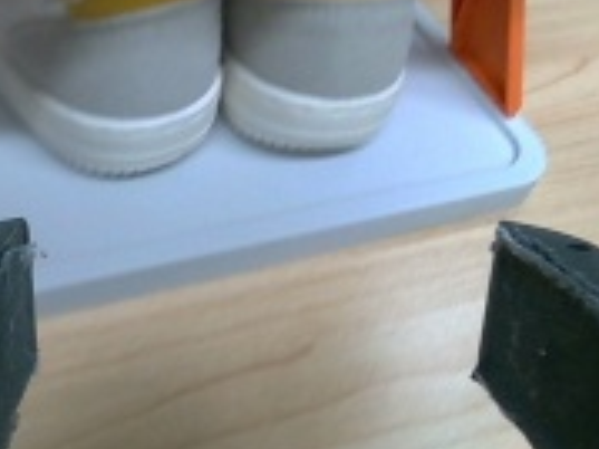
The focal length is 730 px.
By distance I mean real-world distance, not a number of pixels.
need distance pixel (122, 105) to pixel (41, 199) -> Roughly 3.6 cm
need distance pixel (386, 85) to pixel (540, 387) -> Roughly 15.4 cm
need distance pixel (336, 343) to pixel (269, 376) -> Roughly 2.3 cm
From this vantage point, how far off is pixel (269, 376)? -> Roughly 19.5 cm
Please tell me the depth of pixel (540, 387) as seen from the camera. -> Roughly 8.9 cm
